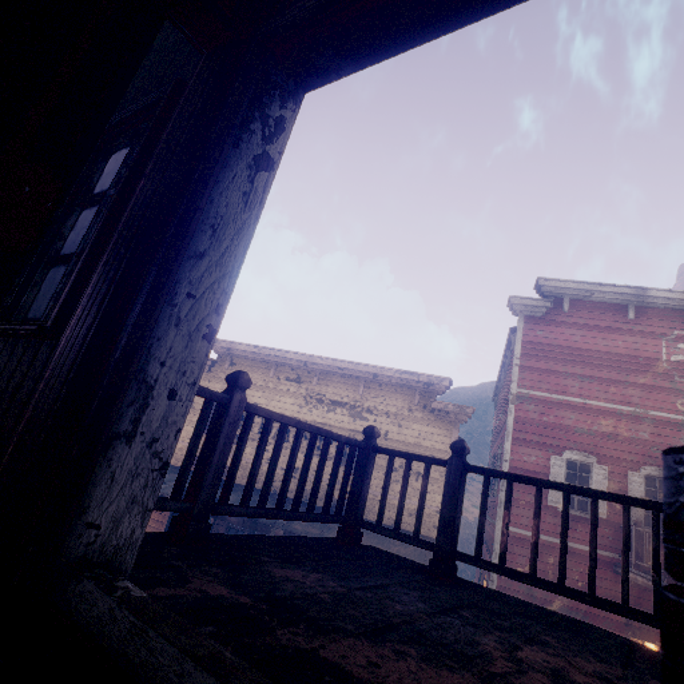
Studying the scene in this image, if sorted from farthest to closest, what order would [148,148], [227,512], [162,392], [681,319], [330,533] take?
1. [681,319]
2. [330,533]
3. [227,512]
4. [148,148]
5. [162,392]

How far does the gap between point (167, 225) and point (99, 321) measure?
431 mm

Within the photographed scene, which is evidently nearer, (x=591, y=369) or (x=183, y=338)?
(x=183, y=338)

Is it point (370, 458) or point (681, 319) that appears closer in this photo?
point (370, 458)

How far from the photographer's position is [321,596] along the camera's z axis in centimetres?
236

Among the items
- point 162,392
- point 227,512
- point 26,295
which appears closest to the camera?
point 162,392

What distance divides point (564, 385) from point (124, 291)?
14.0 meters

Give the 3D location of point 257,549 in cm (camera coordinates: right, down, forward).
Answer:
(-57, 141, 306)

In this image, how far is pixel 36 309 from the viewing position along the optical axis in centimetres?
263

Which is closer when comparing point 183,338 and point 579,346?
point 183,338

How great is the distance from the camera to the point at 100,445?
1.39 metres

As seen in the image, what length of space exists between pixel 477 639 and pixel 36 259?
3249mm

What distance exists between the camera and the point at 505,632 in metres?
2.49

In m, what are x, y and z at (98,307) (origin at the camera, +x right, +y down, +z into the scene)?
(-0.85, -0.12, 1.52)

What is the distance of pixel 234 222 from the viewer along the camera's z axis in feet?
5.78

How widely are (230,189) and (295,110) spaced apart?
0.62 m

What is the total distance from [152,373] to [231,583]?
129 centimetres

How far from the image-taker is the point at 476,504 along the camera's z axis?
3835cm

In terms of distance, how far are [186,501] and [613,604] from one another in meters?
2.96

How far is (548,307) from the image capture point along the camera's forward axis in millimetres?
13820

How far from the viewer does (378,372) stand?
14447 millimetres

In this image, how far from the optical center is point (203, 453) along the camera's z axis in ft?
9.91

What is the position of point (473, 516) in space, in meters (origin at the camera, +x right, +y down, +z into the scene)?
(10.63, 13.89, 35.06)
